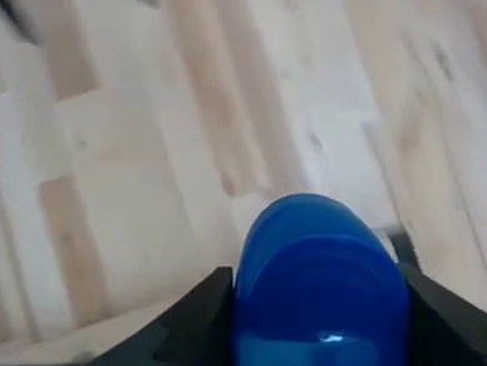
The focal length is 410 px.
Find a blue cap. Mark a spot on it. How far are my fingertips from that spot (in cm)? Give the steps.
Where the fingertips would meet: pixel (306, 285), depth ≈ 10.9 cm
Blue cap: pixel (319, 318), depth ≈ 8.2 cm
Forward = object depth − fingertip depth = 8.2 − 10.9 = -2.7 cm
Right of the fingertips ≈ 0.0 cm
Down from the fingertips ≈ 0.2 cm
Total distance = √(forward² + right² + down²) = √((-2.7)² + 0.0² + 0.2²) = 2.7 cm
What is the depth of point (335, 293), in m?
0.083
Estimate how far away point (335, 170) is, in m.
0.410
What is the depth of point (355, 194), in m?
0.409
